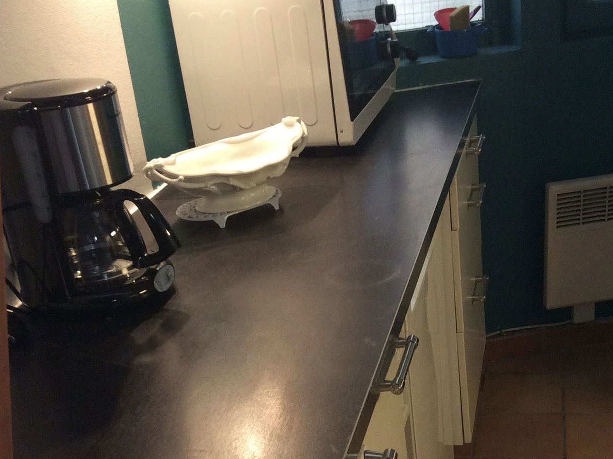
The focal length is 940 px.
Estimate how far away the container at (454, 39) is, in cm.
268.1
